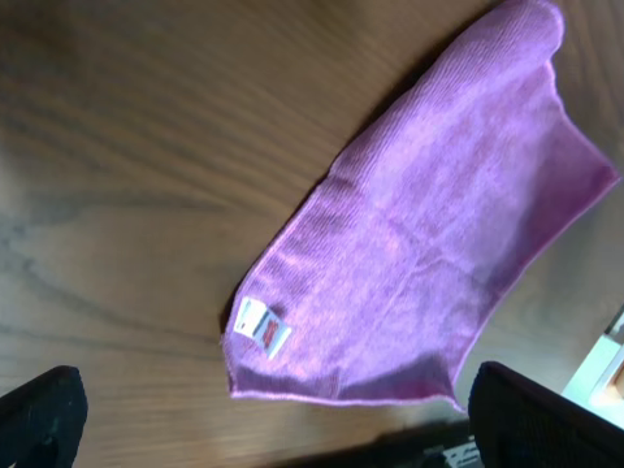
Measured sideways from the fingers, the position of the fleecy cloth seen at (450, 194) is 131mm to the right.
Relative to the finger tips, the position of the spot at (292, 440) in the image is lower.
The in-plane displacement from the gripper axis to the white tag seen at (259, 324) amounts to 6mm to the left and 87mm down.
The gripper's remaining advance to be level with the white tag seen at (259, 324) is 133mm.
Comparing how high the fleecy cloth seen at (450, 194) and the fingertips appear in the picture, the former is higher.
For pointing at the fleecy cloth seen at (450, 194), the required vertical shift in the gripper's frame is down.
